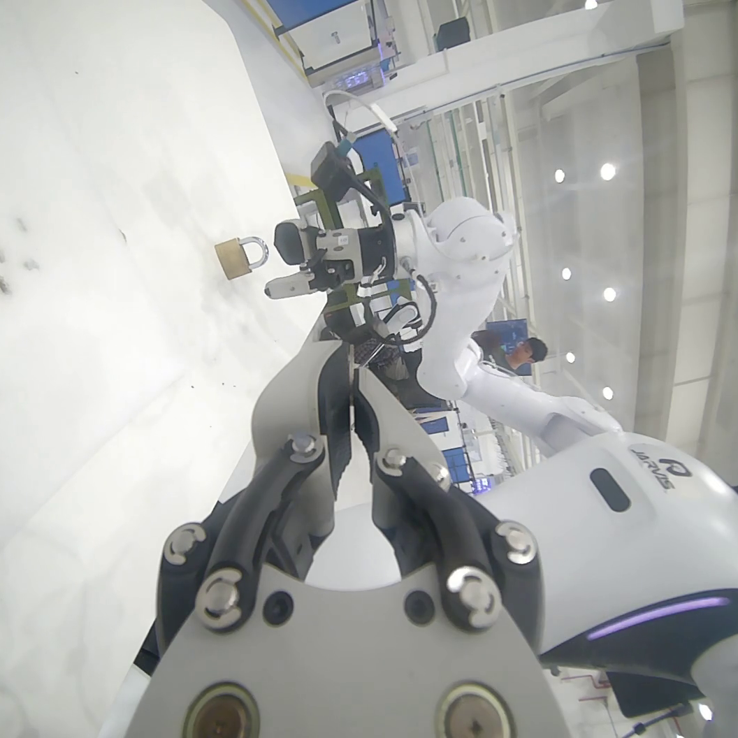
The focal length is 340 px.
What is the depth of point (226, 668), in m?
0.05
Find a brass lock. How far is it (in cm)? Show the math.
Pixel: (231, 252)
Opposite edges: (237, 238), (249, 271)
Size in pixels = √((249 - 237)² + (271 - 238)²) = 35 px
Real size ≈ 4.3 cm
Depth = focal length × real size / size in pixels = 340 × 4.3 / 35 = 41.8 cm
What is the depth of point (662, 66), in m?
2.66
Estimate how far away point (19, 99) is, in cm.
19.9
